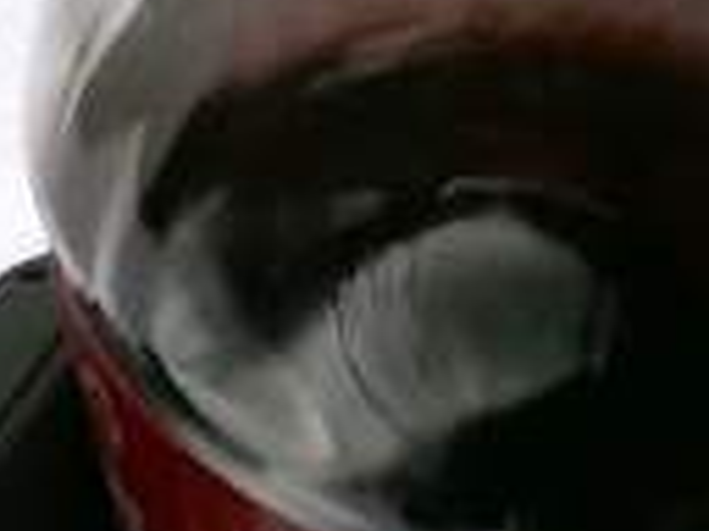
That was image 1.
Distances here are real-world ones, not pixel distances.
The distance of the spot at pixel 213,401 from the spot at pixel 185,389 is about 2 mm.
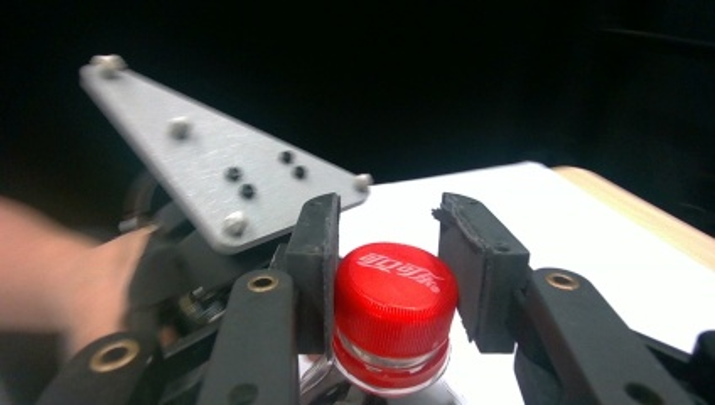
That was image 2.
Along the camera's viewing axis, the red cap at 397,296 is 81 mm out.
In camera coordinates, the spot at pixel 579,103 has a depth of 1428 mm.
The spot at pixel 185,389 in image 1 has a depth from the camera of 64 mm.
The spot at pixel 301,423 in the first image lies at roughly 62 mm from the camera.
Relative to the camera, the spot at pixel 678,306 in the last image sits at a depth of 332 mm.
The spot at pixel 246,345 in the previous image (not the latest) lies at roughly 64 mm from the camera.
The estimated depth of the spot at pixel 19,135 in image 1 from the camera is 259 mm.
